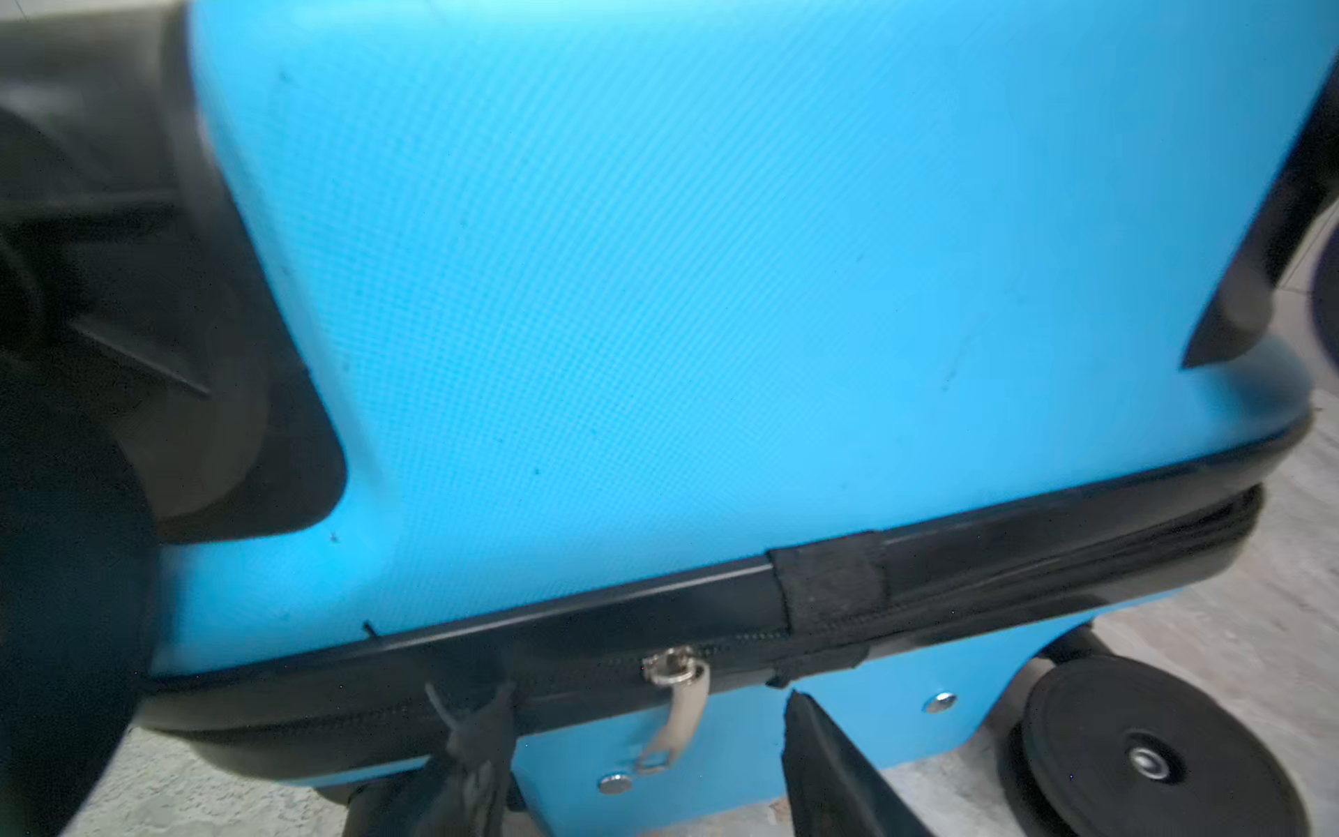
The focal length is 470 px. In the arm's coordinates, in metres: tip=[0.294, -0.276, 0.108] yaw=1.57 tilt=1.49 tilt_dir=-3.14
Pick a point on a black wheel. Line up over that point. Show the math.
Black wheel: at (1127, 757)
Going straight down, the gripper lands at: (644, 728)
Gap right in the image ≈ 0.145 m
Gap up in the image ≈ 0.020 m (as if seen from straight overhead; perspective puts the point's pixel below the landing spot)
Image right, in the arm's axes = (cos(yaw), sin(yaw)) = (cos(1.57), sin(1.57)) = (0.001, 1.000)
Image up, in the arm's axes = (-sin(yaw), cos(yaw)) = (-1.000, 0.001)
Move = gap right × image right + gap up × image up = 0.145 × (0.001, 1.000) + 0.020 × (-1.000, 0.001) = (-0.020, 0.145) m
New position = tip + move = (0.294, -0.276) + (-0.020, 0.145) = (0.274, -0.131) m
Distance to move = √((-0.020)² + 0.145²) = 0.146 m
Already lined up (within 0.02 m)? 0.146 ≥ 0.02, so no
